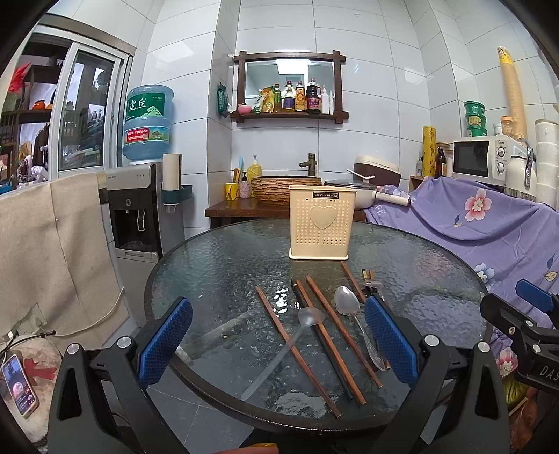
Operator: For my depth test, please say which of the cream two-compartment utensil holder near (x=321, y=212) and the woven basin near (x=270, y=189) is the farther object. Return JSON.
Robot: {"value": "woven basin"}
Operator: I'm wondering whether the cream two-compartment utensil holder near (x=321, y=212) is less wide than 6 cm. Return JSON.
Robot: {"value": false}
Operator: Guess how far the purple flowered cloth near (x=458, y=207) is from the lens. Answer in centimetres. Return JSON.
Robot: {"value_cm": 75.9}
